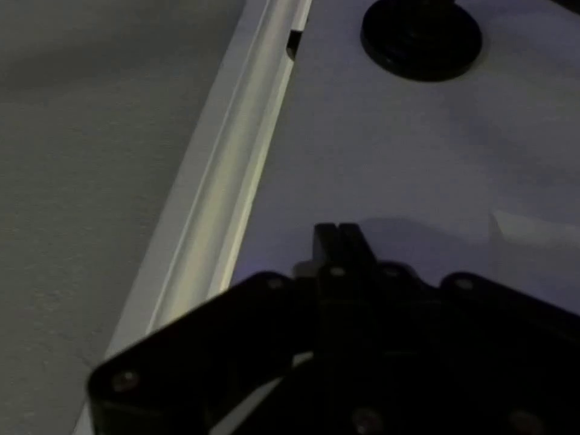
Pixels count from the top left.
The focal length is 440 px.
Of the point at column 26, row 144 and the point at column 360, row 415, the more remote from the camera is the point at column 26, row 144.
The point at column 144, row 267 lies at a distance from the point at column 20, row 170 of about 5.7 in.
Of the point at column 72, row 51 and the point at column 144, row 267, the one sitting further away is the point at column 72, row 51.
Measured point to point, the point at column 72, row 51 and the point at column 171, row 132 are 5.1 in apart.
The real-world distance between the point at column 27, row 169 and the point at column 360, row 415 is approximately 13.1 in.
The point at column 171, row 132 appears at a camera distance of 13.4 in.
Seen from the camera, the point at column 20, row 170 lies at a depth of 12.6 in.
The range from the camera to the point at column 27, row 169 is 12.7 in.
